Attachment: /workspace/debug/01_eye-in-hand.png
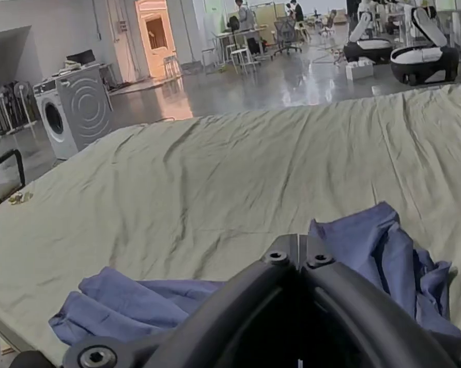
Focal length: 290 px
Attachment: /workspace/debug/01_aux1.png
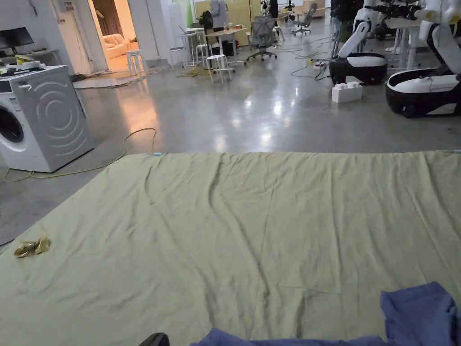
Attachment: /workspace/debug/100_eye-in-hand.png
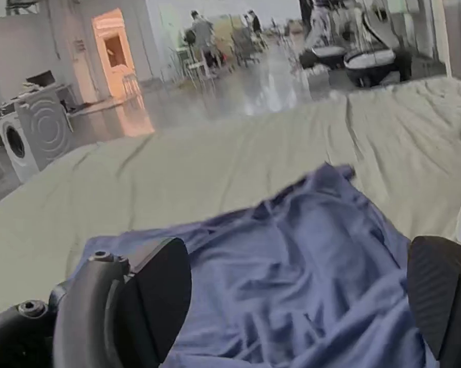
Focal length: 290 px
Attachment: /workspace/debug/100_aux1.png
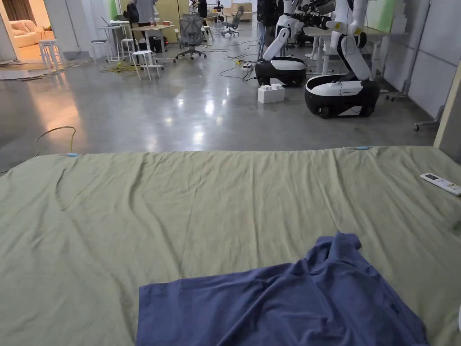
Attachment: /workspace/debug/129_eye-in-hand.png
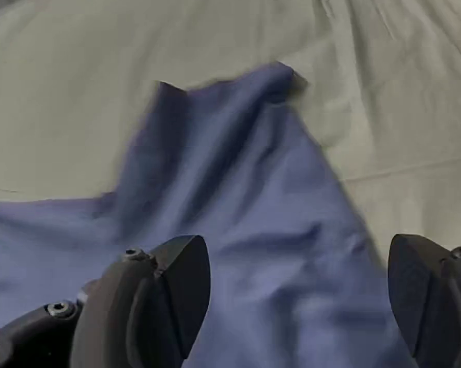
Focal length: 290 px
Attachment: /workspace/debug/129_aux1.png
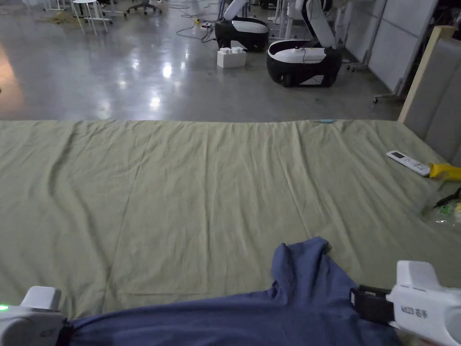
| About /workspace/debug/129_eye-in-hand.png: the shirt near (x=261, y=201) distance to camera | 0.7ft |
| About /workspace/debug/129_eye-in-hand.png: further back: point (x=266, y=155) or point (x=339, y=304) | point (x=266, y=155) |
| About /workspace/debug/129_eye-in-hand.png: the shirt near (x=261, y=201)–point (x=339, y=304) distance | 0.3ft |
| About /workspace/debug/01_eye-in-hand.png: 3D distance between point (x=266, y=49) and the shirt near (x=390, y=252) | 21.7ft |
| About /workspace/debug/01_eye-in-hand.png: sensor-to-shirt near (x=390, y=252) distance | 1.2ft |
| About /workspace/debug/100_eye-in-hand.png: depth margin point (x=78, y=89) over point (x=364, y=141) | 21.1ft |
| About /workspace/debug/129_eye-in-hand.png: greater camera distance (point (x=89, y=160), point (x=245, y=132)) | point (x=89, y=160) |
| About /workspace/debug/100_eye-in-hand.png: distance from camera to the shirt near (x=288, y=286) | 1.4ft |
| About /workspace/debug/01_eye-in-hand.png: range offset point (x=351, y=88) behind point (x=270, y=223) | 7.7ft |
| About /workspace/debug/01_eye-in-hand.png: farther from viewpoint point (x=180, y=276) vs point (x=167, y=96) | point (x=167, y=96) |
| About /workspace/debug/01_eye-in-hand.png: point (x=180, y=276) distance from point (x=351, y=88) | 10.0ft |
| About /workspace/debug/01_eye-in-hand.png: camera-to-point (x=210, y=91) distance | 15.2ft |
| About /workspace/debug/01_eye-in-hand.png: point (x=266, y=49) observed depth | 20.1ft |
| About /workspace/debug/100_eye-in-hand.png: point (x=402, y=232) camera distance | 1.4ft |
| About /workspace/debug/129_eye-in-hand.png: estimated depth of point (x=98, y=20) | 1.6ft |
